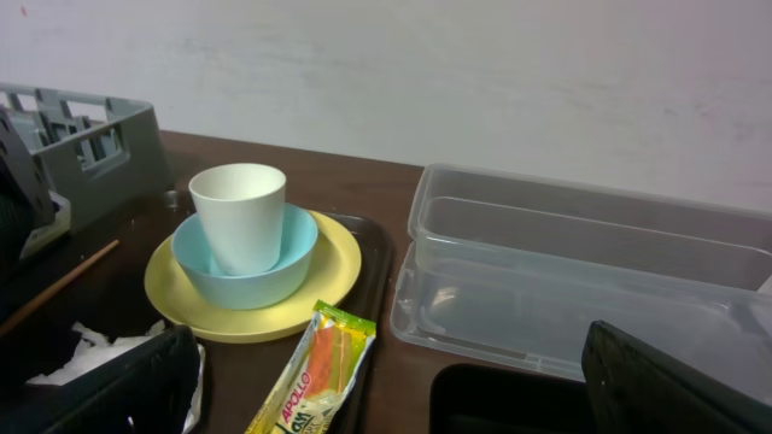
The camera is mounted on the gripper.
Query: Tell me the name of whichever is farther from the gripper's fingertips, the round yellow plate seen at x=263, y=324 or the snack wrapper.
Result: the round yellow plate
Query: Please indicate whether the light blue dish seen at x=253, y=291 is to the right or left of the gripper jaws in the image.
Result: left
Query: Which vertical direction in the frame gets the snack wrapper over to the light blue dish seen at x=253, y=291?
Result: up
